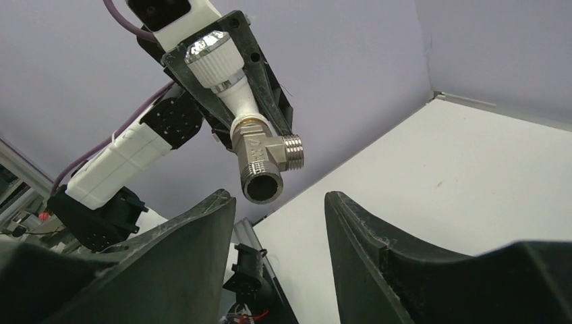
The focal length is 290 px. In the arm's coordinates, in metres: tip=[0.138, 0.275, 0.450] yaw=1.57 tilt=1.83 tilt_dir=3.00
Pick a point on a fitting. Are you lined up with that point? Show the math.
Fitting: at (270, 154)
Going straight down, the gripper lands at: (278, 196)
Gap right in the image ~ 0.004 m
Gap up in the image ~ 0.013 m
Image right, in the arm's axes = (cos(yaw), sin(yaw)) = (cos(1.57), sin(1.57)) = (0.001, 1.000)
Image up, in the arm's axes = (-sin(yaw), cos(yaw)) = (-1.000, 0.001)
Move = gap right * image right + gap up * image up = 0.004 * (0.001, 1.000) + 0.013 * (-1.000, 0.001) = (-0.013, 0.004) m
Goal = tip + move = (0.138, 0.275) + (-0.013, 0.004) = (0.125, 0.279) m
Distance to move = sqrt((-0.013)**2 + 0.004**2) = 0.014 m
Lined up (within 0.02 m)? 0.014 < 0.02, so yes
